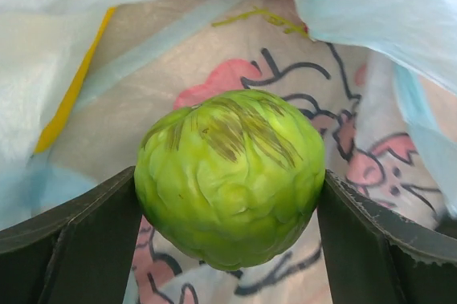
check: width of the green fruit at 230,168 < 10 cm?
yes
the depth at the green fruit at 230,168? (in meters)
about 0.106 m
